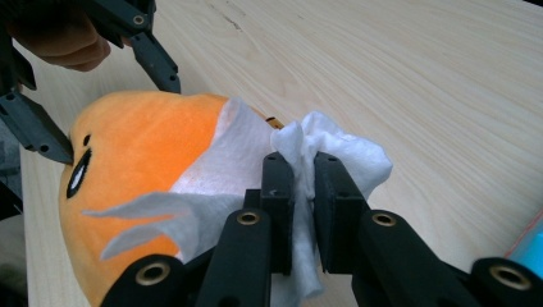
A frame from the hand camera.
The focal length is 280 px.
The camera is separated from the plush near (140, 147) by 12.7 centimeters.
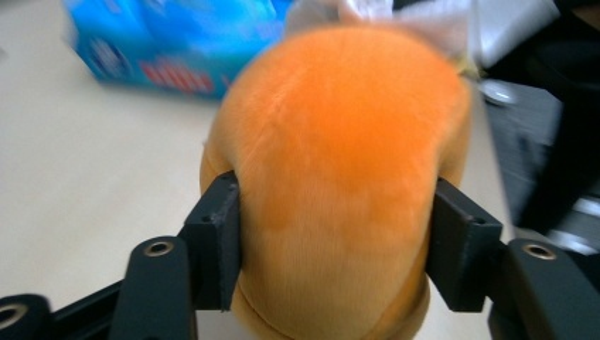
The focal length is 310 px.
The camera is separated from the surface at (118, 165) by 22.2 centimeters.
